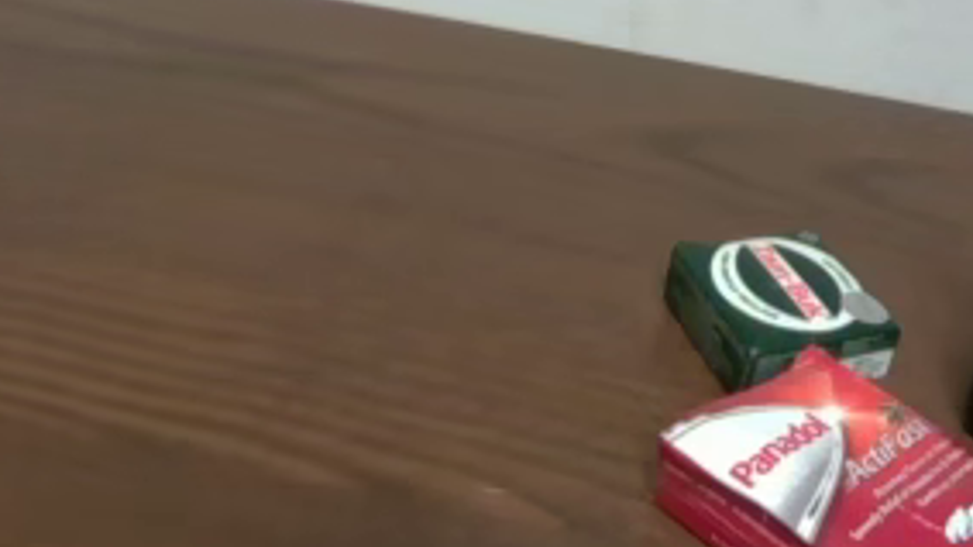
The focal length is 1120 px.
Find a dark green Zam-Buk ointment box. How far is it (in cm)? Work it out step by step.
Position in the image: (771, 301)
Opposite edges: (676, 318), (882, 306)
Size in pixels = √((882 − 676)² + (318 − 306)²) = 206 px
Physical size ≈ 7.3 cm
Distance = focal length × physical size ÷ size in pixels = 1120 × 7.3 ÷ 206 = 39.7 cm
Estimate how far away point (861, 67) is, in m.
0.60
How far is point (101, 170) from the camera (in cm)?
44.7
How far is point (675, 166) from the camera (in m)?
0.52
